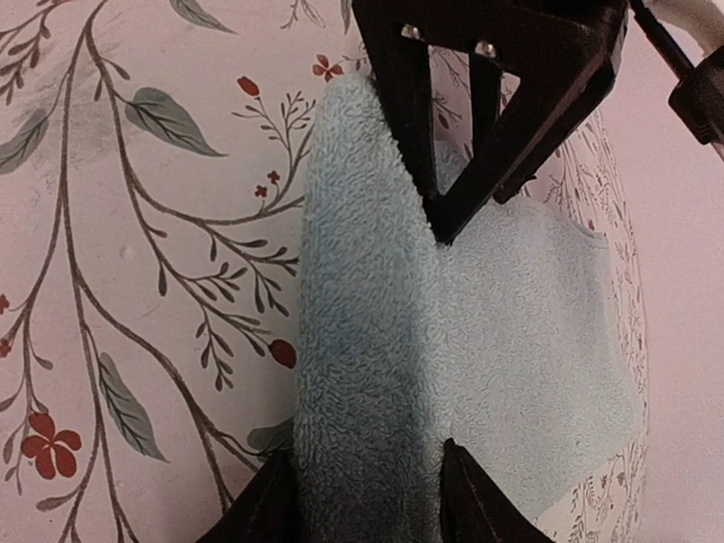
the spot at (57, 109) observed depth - 7.2 cm
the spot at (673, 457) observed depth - 32.0 cm
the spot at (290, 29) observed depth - 12.4 cm
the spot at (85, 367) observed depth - 7.0 cm
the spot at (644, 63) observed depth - 37.1 cm
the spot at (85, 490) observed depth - 6.3 cm
